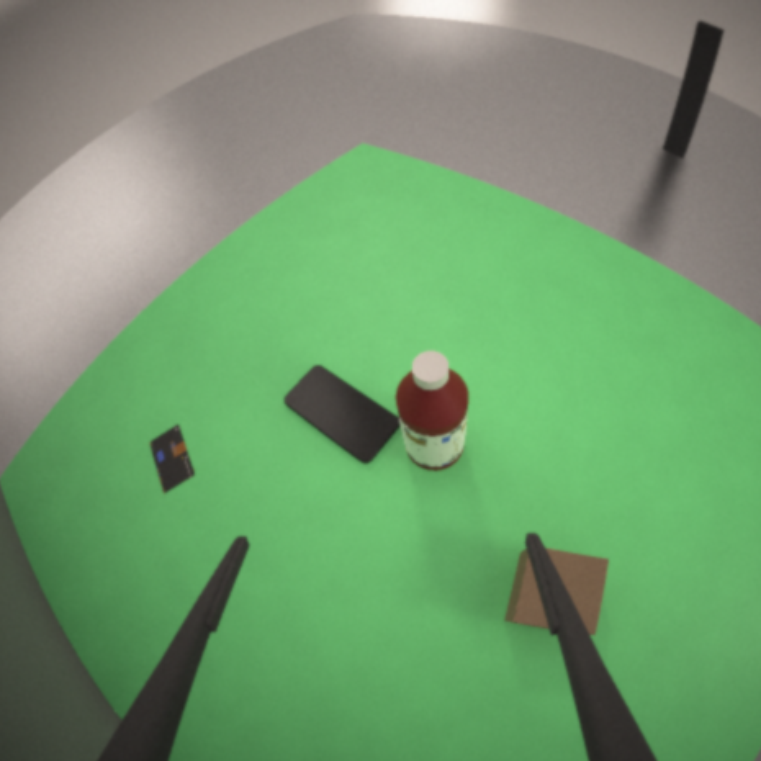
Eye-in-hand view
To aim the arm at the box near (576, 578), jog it 0.163 meters right and 0.192 meters down.
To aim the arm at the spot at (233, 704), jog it 0.186 meters left and 0.345 meters down.
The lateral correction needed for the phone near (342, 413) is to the left.
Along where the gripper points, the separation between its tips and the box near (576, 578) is 0.136 meters.
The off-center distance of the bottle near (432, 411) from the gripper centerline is 0.028 meters right.
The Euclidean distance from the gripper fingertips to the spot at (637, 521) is 0.396 meters.
